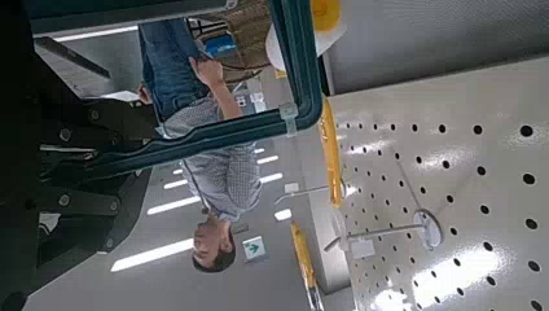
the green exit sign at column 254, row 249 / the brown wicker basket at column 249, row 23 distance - 2461 mm.
